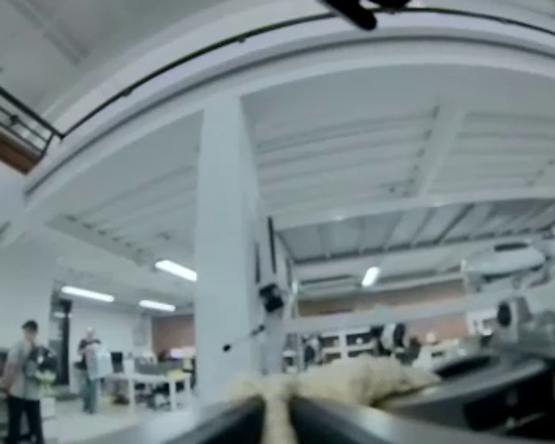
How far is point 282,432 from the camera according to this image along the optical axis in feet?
0.25

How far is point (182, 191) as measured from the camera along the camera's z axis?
2369 millimetres

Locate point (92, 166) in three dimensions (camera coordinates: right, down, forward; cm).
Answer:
(-134.7, -47.4, 152.9)

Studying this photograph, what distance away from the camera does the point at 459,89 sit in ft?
4.13

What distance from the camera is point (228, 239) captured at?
89.7 cm

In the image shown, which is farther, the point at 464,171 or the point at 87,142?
the point at 464,171

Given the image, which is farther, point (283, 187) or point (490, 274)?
point (283, 187)

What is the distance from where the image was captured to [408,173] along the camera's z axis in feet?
7.82

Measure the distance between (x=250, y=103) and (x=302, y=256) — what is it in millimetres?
941

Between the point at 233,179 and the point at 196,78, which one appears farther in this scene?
the point at 196,78

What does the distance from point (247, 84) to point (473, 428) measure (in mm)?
1571

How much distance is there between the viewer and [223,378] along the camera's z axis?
26.09 inches

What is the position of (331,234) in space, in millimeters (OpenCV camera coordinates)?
(265, 58, 1162)

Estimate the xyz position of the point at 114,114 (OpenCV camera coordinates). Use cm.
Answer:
(-115.8, -83.9, 153.4)

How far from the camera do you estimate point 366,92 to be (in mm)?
1319

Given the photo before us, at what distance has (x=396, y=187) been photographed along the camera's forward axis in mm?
2592

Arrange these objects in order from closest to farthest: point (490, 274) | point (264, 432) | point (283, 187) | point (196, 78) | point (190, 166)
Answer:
point (264, 432) < point (490, 274) < point (196, 78) < point (190, 166) < point (283, 187)

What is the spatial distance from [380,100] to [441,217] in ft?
2.61

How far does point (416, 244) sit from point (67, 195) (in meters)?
2.74

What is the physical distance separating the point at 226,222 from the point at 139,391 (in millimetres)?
5351

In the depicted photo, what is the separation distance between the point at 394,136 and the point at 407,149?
232 mm

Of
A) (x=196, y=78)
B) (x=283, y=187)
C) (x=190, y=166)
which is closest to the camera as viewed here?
(x=196, y=78)

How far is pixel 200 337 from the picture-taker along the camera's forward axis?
0.75m
